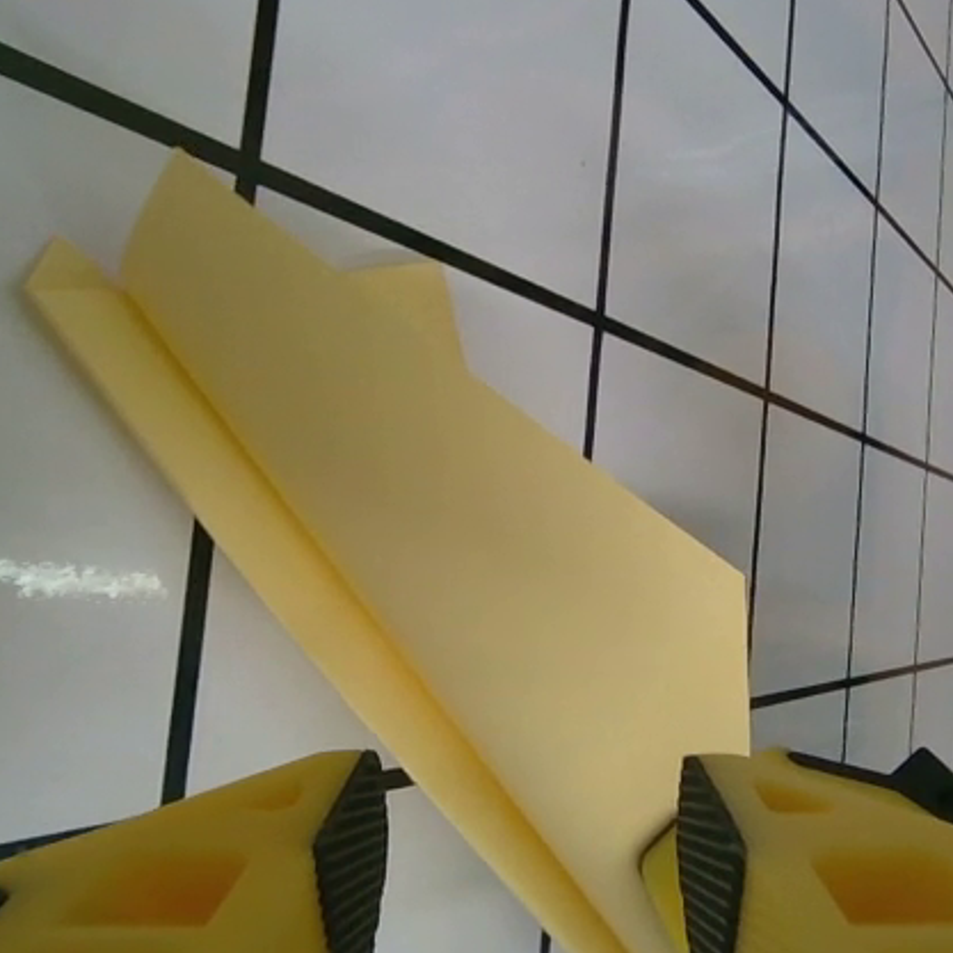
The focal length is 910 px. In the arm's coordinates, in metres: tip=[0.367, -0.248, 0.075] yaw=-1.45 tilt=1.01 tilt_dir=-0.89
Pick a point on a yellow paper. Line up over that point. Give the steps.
Yellow paper: at (526, 631)
Spot straight below the gripper: (177, 698)
Gap right in the image ≈ 0.035 m
Gap up in the image ≈ 0.009 m
Image right, in the arm's axes = (cos(yaw), sin(yaw)) = (cos(-1.45), sin(-1.45)) = (0.121, -0.993)
Image up, in the arm's axes = (-sin(yaw), cos(yaw)) = (0.993, 0.121)
Move = gap right × image right + gap up × image up = 0.035 × (0.121, -0.993) + 0.009 × (0.993, 0.121) = (0.013, -0.034) m
Target = tip + move = (0.367, -0.248) + (0.013, -0.034) = (0.380, -0.282) m
Distance to move = √(0.013² + (-0.034)²) = 0.036 m
Lined up before the move (within 0.02 m)? 0.036 ≥ 0.02, so no
